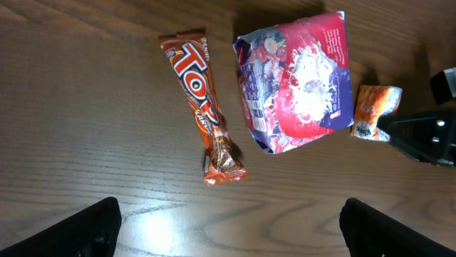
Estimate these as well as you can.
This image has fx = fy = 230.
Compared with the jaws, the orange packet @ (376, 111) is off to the right.
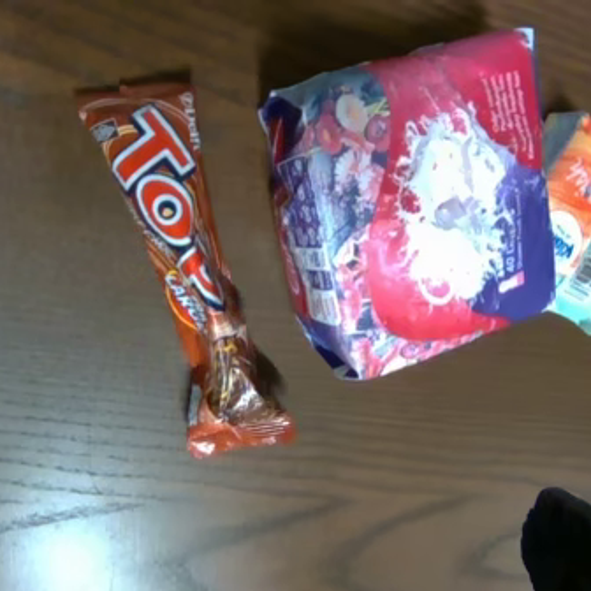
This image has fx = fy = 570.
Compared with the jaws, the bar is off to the left.
